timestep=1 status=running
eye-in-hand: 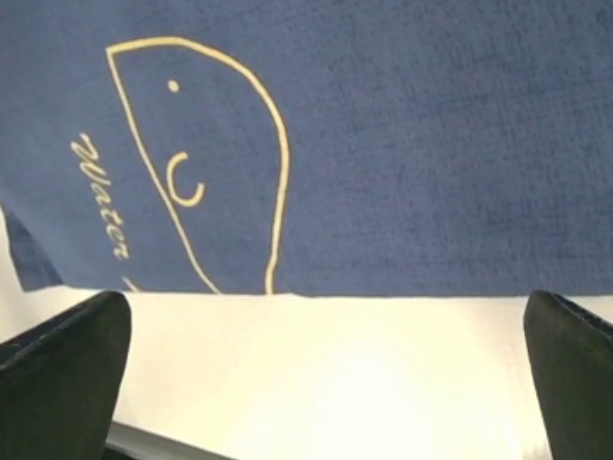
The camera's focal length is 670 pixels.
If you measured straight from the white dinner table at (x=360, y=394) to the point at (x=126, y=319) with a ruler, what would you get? About 244 mm.
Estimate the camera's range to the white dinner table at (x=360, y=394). It's roughly 371 mm from the lens.
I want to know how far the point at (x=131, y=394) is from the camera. 552 mm.
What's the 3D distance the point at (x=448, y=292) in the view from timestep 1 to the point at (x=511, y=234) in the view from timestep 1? ~45 mm
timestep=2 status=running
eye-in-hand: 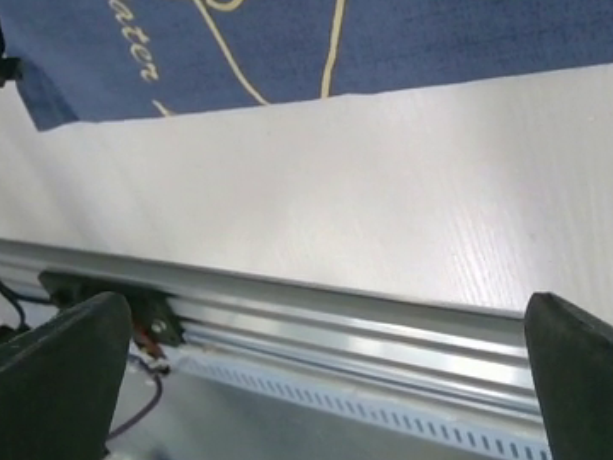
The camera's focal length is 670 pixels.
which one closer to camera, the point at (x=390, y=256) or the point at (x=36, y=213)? The point at (x=390, y=256) is the nearer one.
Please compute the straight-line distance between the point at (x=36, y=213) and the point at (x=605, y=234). Close to 530 mm.
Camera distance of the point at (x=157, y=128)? The point at (x=157, y=128) sits about 462 mm away.
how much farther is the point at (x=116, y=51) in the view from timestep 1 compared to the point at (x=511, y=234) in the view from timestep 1 Roughly 98 mm farther from the camera.
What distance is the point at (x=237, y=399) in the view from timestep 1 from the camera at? 455 mm, roughly.
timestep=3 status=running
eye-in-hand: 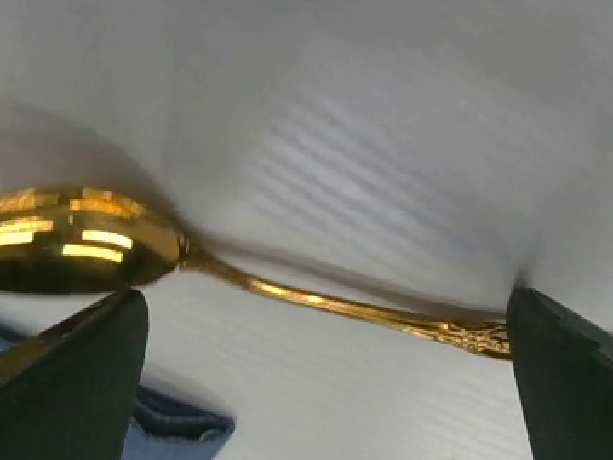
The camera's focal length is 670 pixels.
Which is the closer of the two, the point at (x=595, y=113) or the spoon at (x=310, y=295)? The nearer one is the point at (x=595, y=113).
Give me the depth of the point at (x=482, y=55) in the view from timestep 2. The depth is 287 mm.
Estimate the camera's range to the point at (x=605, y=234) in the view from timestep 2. Estimated at 320 mm.
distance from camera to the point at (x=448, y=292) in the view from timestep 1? About 291 mm from the camera.
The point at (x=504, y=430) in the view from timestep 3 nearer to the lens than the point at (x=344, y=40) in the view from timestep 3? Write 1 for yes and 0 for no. 0
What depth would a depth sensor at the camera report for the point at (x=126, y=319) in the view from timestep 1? Estimated at 147 mm.
